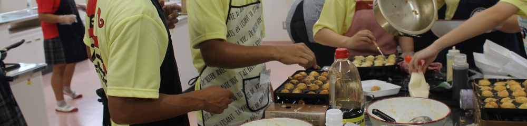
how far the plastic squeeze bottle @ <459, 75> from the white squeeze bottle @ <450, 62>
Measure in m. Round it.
~0.2 meters.
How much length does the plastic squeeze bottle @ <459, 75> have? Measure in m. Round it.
~0.2 meters.
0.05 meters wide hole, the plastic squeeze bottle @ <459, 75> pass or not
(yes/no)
No.
